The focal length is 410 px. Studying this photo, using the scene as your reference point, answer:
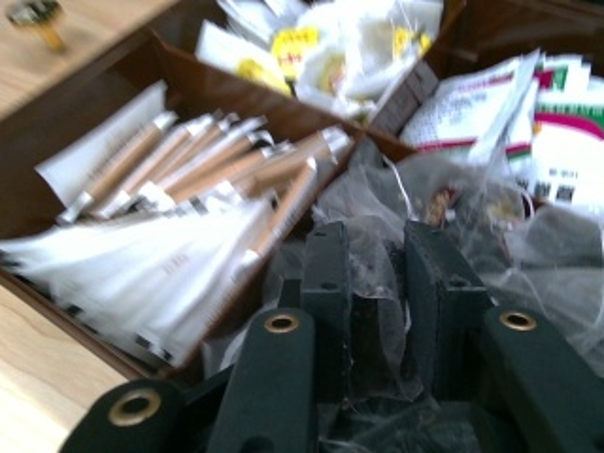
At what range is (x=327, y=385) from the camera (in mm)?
76

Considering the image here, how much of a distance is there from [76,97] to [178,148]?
1.90 inches

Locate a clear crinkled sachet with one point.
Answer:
(384, 312)

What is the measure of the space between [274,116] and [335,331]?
145 millimetres

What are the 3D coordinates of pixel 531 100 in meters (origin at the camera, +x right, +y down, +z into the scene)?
(0.108, -0.059, 0.184)

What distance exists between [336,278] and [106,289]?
3.97 inches

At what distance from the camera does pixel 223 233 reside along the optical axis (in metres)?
0.153

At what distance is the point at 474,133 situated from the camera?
0.596ft

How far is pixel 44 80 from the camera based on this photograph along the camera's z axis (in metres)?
0.292

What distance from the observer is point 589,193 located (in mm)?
163

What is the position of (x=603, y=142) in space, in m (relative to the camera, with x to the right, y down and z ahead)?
(0.135, -0.038, 0.171)

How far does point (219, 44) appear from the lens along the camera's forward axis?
0.225 metres

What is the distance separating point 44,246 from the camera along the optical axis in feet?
0.527

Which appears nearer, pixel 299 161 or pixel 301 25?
pixel 299 161

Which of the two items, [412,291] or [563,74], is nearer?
[412,291]

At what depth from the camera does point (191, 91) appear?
0.220m

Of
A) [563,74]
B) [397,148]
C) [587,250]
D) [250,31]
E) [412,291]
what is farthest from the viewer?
[250,31]
